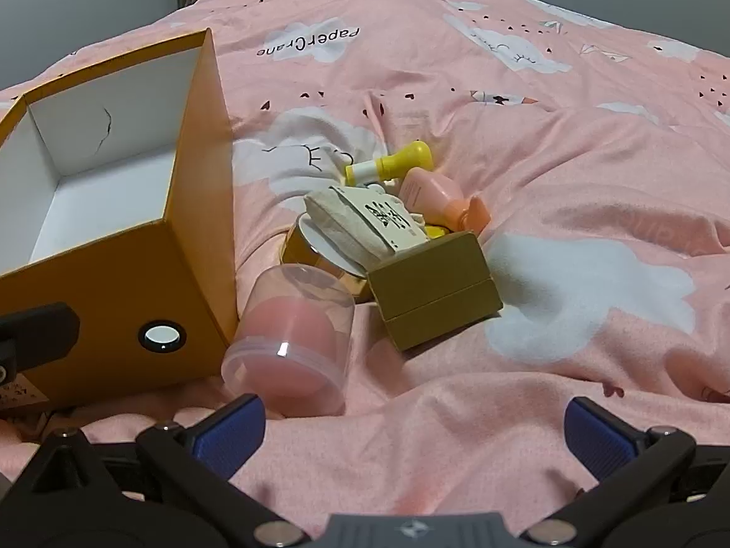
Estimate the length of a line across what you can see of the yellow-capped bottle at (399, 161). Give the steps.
Physical span ≈ 8.3 cm
Opposite edges: (343, 179), (430, 152)
Apparent span = √((430 − 343)² + (179 − 152)²) = 91 px
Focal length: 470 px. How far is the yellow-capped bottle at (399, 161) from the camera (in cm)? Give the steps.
Distance = focal length × physical span / apparent span = 470 × 8.3 / 91 = 42.9 cm
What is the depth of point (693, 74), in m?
0.820
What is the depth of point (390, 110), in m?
0.458
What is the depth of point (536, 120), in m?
0.410
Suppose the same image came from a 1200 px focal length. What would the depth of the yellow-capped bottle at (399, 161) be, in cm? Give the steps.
Distance = focal length × physical span / apparent span = 1200 × 8.3 / 91 = 109.5 cm
